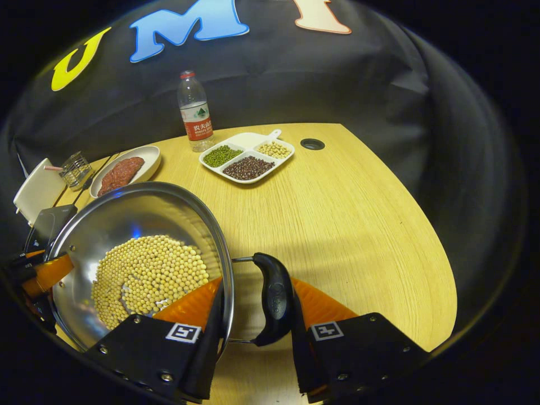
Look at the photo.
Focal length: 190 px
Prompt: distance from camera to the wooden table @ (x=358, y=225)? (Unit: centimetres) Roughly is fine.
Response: about 22 cm

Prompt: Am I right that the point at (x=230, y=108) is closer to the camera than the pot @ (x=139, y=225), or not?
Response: no

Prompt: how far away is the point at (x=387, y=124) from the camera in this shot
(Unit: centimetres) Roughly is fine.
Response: about 42 cm

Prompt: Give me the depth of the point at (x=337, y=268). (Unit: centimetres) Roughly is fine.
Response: about 18 cm

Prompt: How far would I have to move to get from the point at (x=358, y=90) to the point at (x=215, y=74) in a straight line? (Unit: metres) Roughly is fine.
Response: about 0.40 m

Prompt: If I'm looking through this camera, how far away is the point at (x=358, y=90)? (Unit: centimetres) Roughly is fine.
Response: about 38 cm

